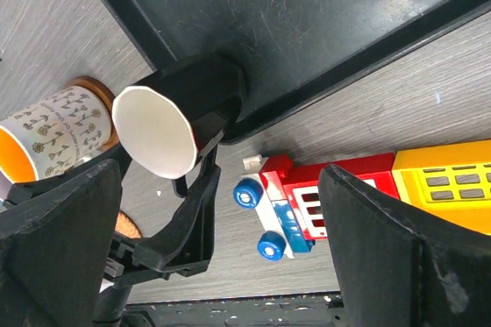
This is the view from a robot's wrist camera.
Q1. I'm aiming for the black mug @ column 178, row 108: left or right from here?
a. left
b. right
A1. a

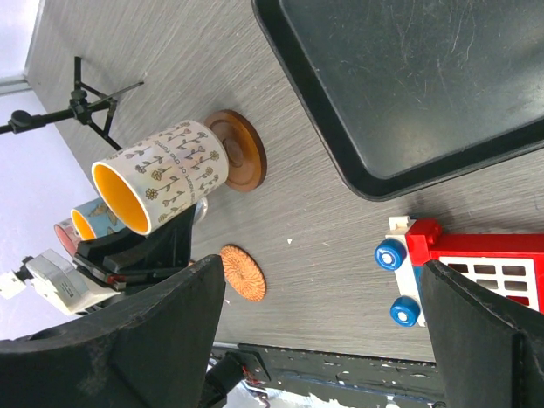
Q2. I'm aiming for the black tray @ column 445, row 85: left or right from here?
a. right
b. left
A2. a

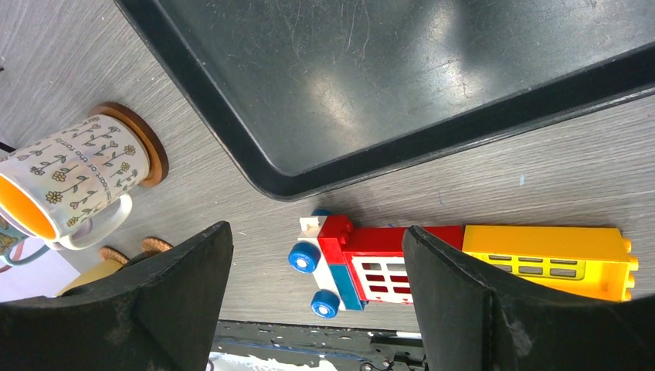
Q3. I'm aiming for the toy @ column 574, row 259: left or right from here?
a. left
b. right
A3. b

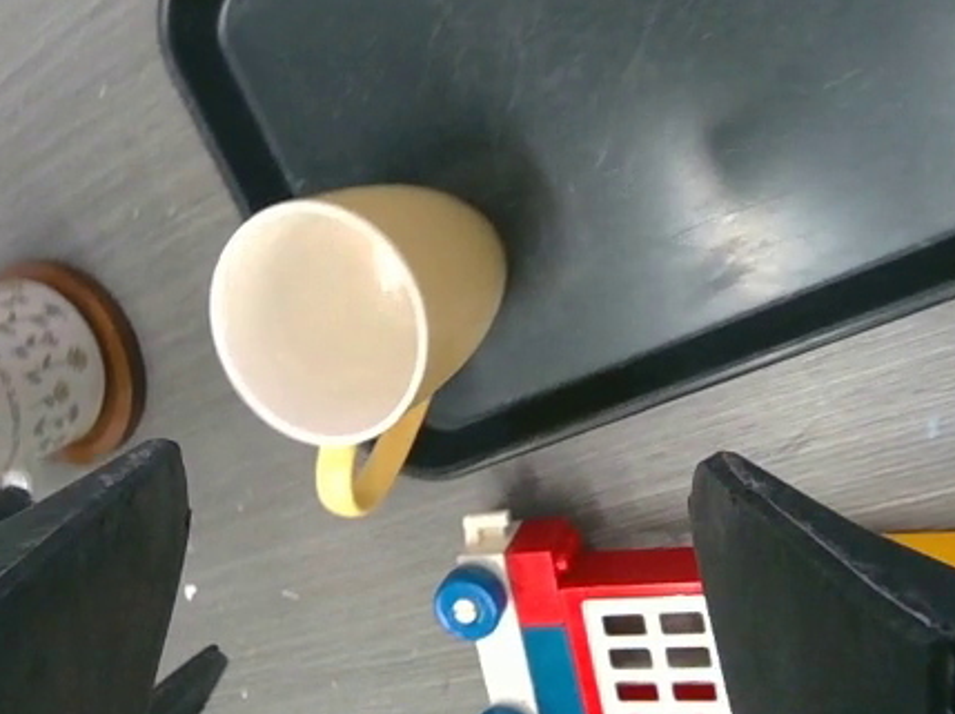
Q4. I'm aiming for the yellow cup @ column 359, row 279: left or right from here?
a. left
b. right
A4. a

